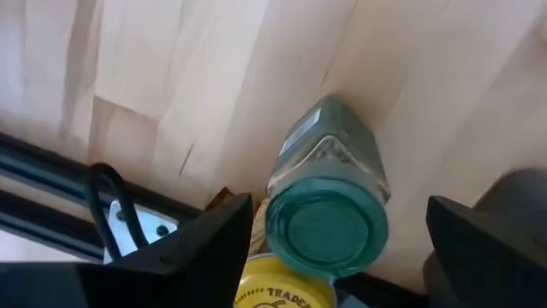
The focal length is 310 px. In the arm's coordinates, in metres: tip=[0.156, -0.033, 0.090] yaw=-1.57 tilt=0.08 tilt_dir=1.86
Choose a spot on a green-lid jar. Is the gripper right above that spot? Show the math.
Green-lid jar: at (327, 222)
Where the gripper would land: (333, 209)
Gap right in the image ≈ -0.002 m
Gap up in the image ≈ -0.003 m
Image right, in the arm's axes = (cos(yaw), sin(yaw)) = (cos(-1.57), sin(-1.57)) = (0.001, -1.000)
Image up, in the arm's axes = (-sin(yaw), cos(yaw)) = (1.000, 0.001)
Move = gap right × image right + gap up × image up = -0.002 × (0.001, -1.000) + (-0.003) × (1.000, 0.001) = (-0.003, 0.002) m
New position = tip + move = (0.156, -0.033) + (-0.003, 0.002) = (0.153, -0.031) m
Length of the move = √((-0.003)² + 0.002²) = 0.004 m
Lined up (within 0.02 m)? 0.004 < 0.02, so yes
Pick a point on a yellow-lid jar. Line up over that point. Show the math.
Yellow-lid jar: at (283, 301)
Where the gripper would land: (333, 209)
Gap right in the image ≈ -0.019 m
Gap up in the image ≈ -0.044 m
Image right, in the arm's axes = (cos(yaw), sin(yaw)) = (cos(-1.57), sin(-1.57)) = (0.001, -1.000)
Image up, in the arm's axes = (-sin(yaw), cos(yaw)) = (1.000, 0.001)
Move = gap right × image right + gap up × image up = -0.019 × (0.001, -1.000) + (-0.044) × (1.000, 0.001) = (-0.044, 0.019) m
New position = tip + move = (0.156, -0.033) + (-0.044, 0.019) = (0.112, -0.014) m
Length of the move = √((-0.044)² + 0.019²) = 0.048 m
Already lined up (within 0.02 m)? 0.048 ≥ 0.02, so no
